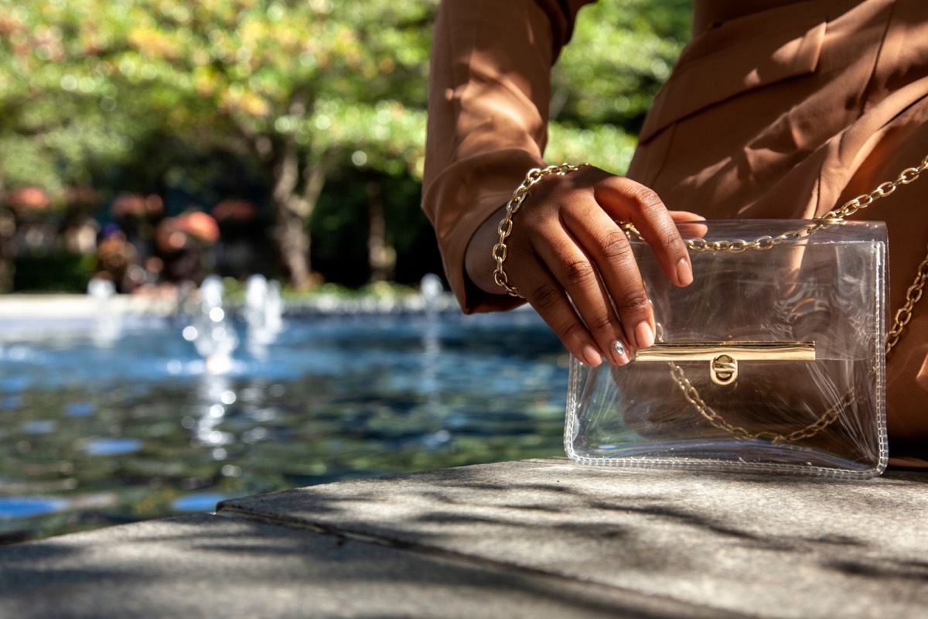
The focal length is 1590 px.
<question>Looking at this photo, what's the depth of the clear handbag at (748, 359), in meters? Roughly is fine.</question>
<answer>Around 0.95 meters.</answer>
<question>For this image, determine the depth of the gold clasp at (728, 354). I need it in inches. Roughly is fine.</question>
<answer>Around 37 inches.</answer>
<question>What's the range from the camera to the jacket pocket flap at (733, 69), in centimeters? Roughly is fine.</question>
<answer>Around 101 centimeters.</answer>
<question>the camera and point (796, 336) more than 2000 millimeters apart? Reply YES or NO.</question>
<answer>NO.</answer>
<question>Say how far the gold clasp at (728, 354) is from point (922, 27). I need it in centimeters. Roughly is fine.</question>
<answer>Around 24 centimeters.</answer>
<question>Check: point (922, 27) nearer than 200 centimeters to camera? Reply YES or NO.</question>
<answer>YES.</answer>
